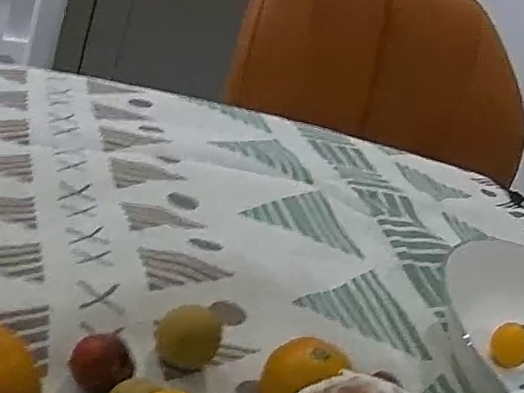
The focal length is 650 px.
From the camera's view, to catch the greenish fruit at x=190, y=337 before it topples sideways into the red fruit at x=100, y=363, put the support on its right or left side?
left
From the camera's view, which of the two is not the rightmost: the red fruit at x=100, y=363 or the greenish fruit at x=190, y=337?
the red fruit
